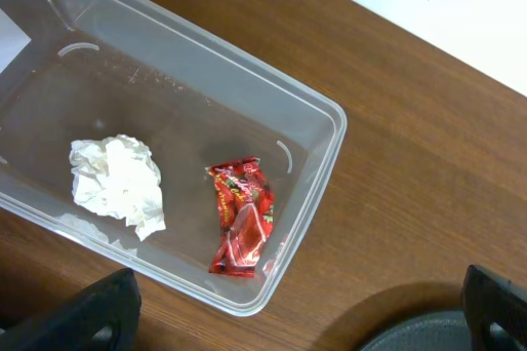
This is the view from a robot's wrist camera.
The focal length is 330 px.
Moving straight along its axis, the tool tip reaches the level of the red wrapper at pixel (244, 193) after 207 mm.
The tissue wad at pixel (116, 190) has a depth from the camera of 294 mm.
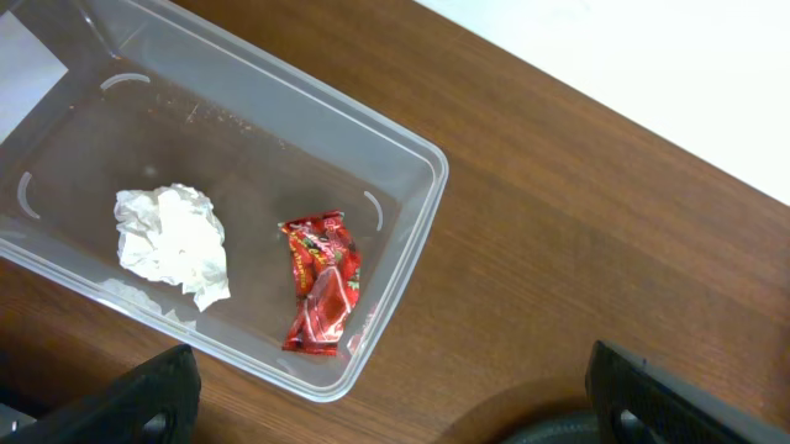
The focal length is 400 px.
Moving straight along its axis, the tool tip reaches the level of the red wrapper at pixel (325, 254) after 207 mm.
The tissue wad at pixel (170, 250) has a depth from the camera of 294 mm.
